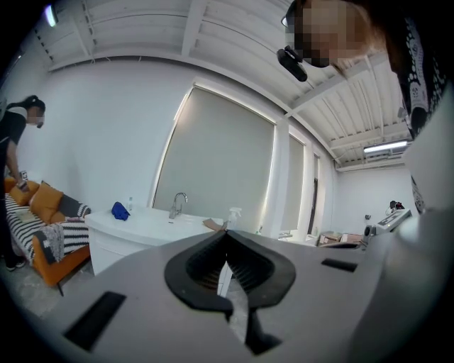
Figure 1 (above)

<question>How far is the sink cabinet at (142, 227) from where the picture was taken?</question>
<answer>58 cm from the camera.</answer>
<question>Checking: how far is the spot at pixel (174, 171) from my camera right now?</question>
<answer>Roughly 115 cm.</answer>
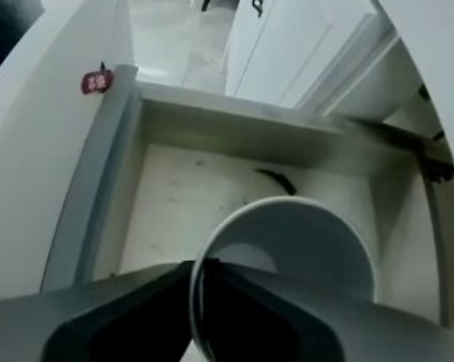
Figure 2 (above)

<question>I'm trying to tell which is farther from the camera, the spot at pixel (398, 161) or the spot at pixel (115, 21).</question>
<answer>The spot at pixel (398, 161) is the farther one.</answer>
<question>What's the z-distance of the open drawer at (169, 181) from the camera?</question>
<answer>Close to 19 cm.</answer>
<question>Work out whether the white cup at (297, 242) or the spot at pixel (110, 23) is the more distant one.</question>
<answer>The white cup at (297, 242) is farther.</answer>
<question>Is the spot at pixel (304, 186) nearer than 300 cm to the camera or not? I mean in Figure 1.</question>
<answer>Yep</answer>
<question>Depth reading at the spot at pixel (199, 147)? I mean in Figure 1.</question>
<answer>Maybe 128 cm.</answer>
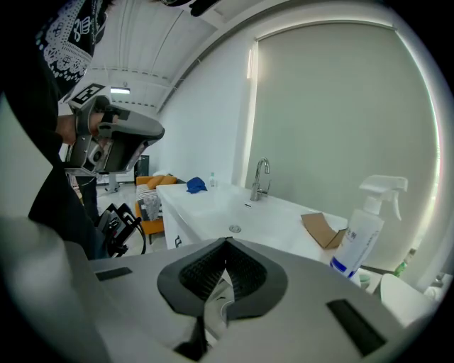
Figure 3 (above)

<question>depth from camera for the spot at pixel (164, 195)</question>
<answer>55 cm or so.</answer>
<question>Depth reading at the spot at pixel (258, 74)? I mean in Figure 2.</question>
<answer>Looks like 35 cm.</answer>
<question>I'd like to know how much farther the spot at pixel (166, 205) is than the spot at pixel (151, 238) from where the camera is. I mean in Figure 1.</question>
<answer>About 64 cm further away.</answer>
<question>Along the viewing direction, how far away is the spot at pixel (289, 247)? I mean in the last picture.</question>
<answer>Approximately 28 cm.</answer>
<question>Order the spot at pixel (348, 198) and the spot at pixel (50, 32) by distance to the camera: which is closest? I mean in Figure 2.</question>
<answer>The spot at pixel (50, 32) is the nearer one.</answer>
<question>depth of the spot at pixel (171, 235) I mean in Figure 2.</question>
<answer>Maybe 18 cm.</answer>
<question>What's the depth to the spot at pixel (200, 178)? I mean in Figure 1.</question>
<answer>127 cm or so.</answer>
